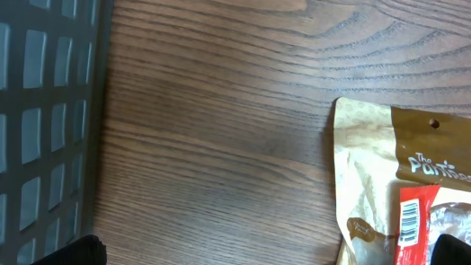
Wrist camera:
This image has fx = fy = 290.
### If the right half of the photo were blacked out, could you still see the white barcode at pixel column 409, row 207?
no

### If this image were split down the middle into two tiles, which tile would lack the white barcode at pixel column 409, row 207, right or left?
left

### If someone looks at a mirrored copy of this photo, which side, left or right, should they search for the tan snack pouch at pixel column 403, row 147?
left

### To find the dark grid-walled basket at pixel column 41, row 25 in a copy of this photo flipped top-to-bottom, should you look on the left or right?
left

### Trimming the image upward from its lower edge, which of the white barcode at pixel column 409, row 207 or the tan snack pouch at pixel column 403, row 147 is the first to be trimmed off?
the white barcode

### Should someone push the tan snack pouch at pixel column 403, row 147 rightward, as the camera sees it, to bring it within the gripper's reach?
no

